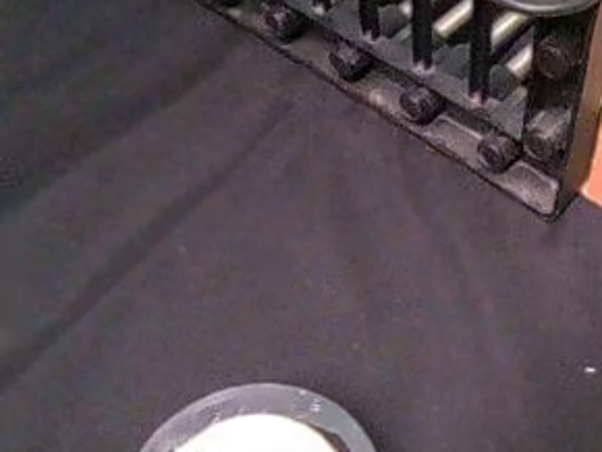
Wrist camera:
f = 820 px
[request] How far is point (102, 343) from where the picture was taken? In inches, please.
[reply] Point (102, 343) sits about 9.4 in away.
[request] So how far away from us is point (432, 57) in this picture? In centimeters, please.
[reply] It's 25.7 cm away.
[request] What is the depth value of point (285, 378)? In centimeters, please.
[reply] Roughly 22.3 cm.
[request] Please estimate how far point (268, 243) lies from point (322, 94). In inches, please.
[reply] 2.5 in
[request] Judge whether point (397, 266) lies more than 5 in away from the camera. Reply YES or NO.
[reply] YES
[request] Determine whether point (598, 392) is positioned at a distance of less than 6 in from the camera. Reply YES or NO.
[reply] NO
